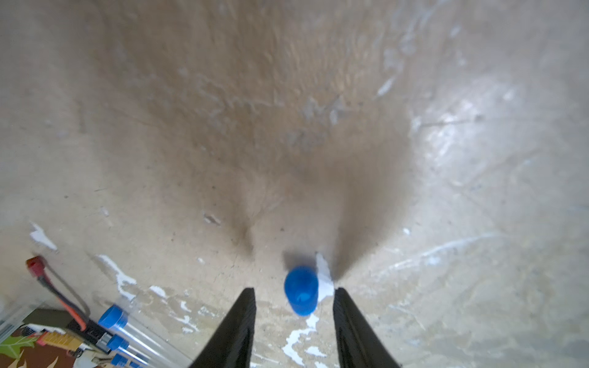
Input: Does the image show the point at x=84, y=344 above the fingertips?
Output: No
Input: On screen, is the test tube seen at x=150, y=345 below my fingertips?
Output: Yes
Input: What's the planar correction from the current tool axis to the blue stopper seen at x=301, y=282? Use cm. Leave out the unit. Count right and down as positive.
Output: +0.3, -0.7
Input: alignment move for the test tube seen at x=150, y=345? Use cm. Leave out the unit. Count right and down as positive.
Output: -18.5, +20.4
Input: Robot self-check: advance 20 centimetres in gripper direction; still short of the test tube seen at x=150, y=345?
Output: No
